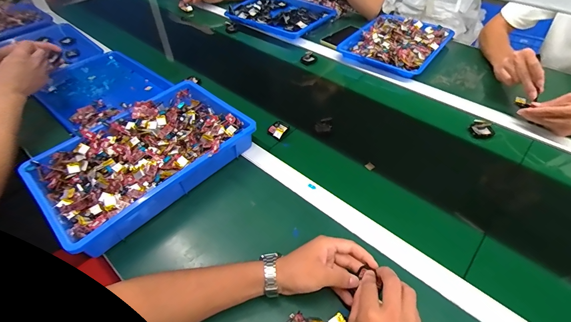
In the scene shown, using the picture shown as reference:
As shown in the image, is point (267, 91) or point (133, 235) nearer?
point (133, 235)

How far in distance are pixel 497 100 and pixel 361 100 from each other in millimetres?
533

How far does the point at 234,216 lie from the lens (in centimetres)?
52.5

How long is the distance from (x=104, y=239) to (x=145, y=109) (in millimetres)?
283

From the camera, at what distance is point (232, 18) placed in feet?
3.33

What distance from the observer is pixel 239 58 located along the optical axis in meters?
1.48

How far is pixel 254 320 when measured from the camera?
40.9 cm

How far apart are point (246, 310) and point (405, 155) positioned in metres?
1.05

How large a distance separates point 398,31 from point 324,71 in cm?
28.2

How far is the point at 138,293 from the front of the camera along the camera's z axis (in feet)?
1.27

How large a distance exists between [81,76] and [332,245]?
0.82m

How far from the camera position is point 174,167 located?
0.55 m

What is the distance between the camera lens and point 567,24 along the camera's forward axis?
74.7 cm

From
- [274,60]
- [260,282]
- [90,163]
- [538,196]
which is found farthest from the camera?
[274,60]

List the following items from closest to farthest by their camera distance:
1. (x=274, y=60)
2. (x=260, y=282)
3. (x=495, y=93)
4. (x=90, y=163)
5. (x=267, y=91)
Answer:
(x=260, y=282)
(x=90, y=163)
(x=495, y=93)
(x=274, y=60)
(x=267, y=91)

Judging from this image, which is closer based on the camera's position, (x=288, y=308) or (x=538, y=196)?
(x=288, y=308)

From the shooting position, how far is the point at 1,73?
62.3 cm

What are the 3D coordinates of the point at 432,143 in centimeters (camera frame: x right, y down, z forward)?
(58.7, -7.1, 121.2)

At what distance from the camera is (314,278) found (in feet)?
1.28

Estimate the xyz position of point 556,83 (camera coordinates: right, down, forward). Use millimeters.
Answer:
(723, -208, 812)

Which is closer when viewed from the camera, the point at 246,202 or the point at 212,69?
the point at 246,202

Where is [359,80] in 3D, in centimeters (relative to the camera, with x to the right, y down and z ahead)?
(20.1, -21.8, 82.4)

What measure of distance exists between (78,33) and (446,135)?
1.35 metres
